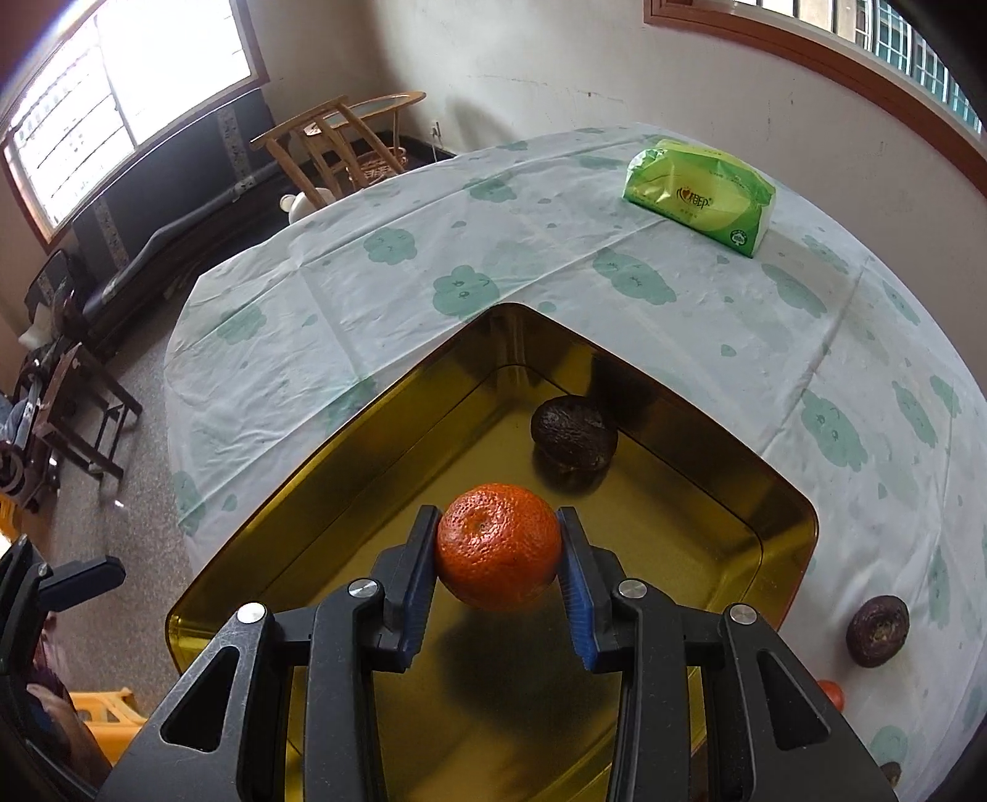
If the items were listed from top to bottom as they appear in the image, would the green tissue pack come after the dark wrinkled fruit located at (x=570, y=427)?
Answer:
no
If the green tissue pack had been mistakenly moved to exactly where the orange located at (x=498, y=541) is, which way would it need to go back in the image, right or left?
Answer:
right
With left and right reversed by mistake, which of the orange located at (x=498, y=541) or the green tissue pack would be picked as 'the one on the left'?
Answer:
the green tissue pack
